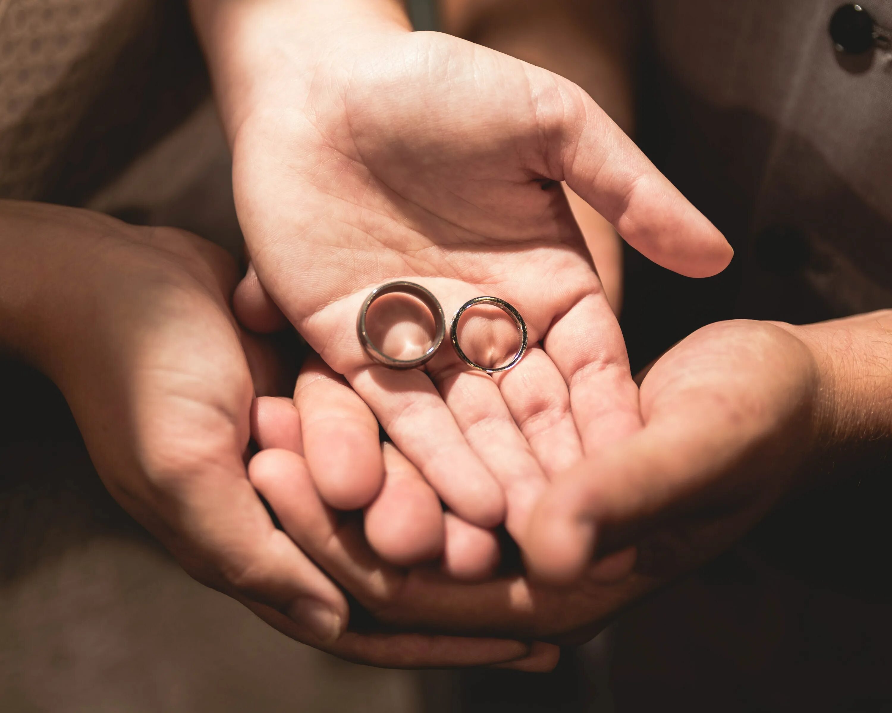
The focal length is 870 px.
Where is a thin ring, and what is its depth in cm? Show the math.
Pixel: (426, 302)
Opposite edges: (372, 358), (431, 292)
Size in the image = sqrt((431 - 372)^2 + (358 - 292)^2) = 89 px
Physical size: about 2.2 cm
Distance from the camera = focal length * physical size / size in the image = 870 * 2.2 / 89 = 21.5 cm
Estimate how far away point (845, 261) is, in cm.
27.3
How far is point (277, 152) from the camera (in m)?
0.223
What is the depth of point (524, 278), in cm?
23.1
